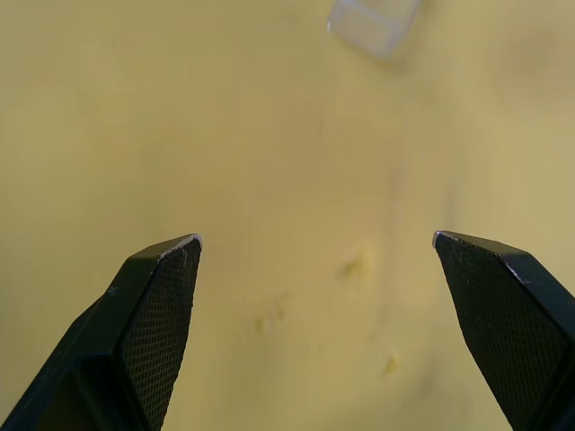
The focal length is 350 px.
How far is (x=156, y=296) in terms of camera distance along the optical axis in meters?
0.070

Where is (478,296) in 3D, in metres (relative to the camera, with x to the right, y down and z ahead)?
(0.044, 0.019, 0.081)

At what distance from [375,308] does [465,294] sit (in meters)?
0.085

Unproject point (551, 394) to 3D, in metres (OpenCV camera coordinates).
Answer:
(0.046, 0.032, 0.060)

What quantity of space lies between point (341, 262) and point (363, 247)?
1.3 cm

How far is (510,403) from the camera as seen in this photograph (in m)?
0.069

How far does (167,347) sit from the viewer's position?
74 millimetres

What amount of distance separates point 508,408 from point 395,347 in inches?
3.81

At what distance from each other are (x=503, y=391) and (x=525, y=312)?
1.9cm

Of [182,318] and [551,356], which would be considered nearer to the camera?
[551,356]

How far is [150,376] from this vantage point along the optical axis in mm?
66

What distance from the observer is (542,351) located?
62 millimetres

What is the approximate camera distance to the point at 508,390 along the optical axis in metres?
0.070

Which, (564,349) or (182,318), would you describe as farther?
(182,318)

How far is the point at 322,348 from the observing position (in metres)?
0.160

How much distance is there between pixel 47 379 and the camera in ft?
0.178

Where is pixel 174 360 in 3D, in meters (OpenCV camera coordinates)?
(-0.026, 0.034, 0.079)

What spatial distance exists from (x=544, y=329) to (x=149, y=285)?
2.88 inches

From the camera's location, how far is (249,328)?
148 mm
